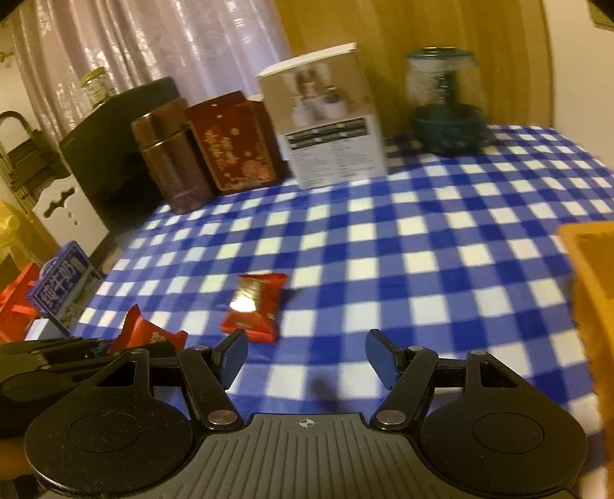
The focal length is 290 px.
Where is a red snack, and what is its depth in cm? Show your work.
Location: (254, 304)
Edges: (232, 301), (277, 309)
Size in pixels = √((277 - 232)² + (309 - 301)²) = 46 px
Actual size ≈ 4.1 cm
Depth = focal length × actual size / size in pixels = 290 × 4.1 / 46 = 25.8 cm
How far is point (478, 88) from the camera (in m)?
0.300
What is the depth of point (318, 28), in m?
0.346
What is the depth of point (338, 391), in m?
0.185
